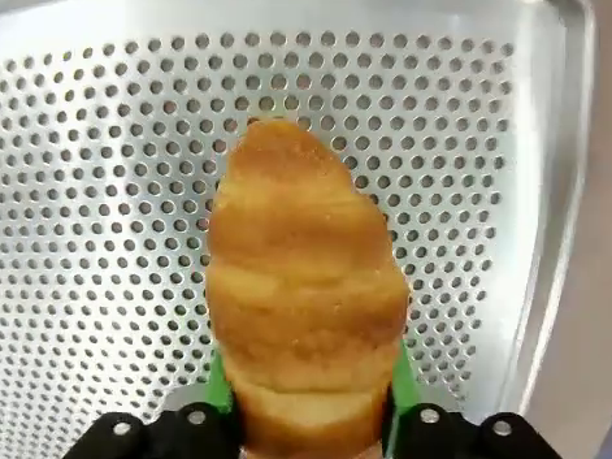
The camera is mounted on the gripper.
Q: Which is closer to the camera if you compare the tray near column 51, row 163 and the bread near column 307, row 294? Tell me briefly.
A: The bread, it seems.
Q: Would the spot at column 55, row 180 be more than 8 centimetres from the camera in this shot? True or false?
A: True.
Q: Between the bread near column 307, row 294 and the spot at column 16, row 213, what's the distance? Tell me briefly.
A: The distance is about 13.1 centimetres.
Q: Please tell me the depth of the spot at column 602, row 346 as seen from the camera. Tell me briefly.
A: Roughly 20.4 centimetres from the viewpoint.
